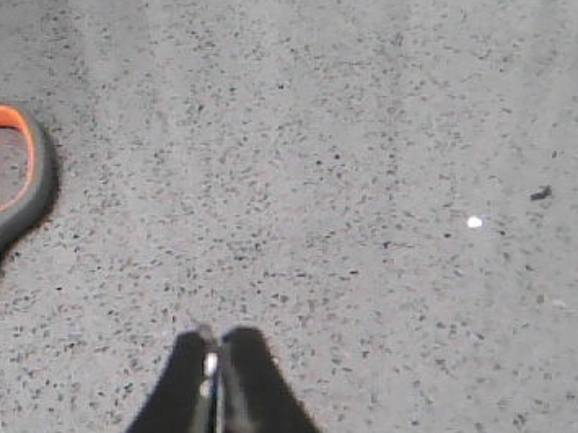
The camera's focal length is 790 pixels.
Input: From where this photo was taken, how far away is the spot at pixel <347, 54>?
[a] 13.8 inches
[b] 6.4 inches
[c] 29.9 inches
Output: [a]
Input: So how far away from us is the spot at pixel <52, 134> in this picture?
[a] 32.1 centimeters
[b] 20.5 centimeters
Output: [a]
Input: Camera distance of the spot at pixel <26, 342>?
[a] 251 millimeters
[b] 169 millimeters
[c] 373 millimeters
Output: [a]
